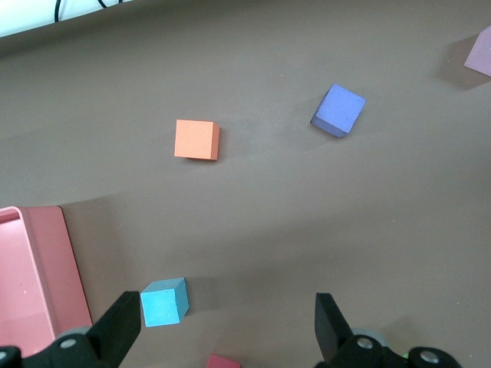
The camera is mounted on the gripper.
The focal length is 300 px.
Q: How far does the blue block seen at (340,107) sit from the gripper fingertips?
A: 38.4 centimetres
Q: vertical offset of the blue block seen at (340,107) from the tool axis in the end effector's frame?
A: up 16.0 centimetres
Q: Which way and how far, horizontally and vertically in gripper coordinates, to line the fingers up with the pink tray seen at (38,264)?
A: left 32.4 centimetres, down 8.7 centimetres
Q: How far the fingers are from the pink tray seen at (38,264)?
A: 44.8 centimetres
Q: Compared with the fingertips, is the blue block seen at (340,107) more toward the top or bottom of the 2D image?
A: top
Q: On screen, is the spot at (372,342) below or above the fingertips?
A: below
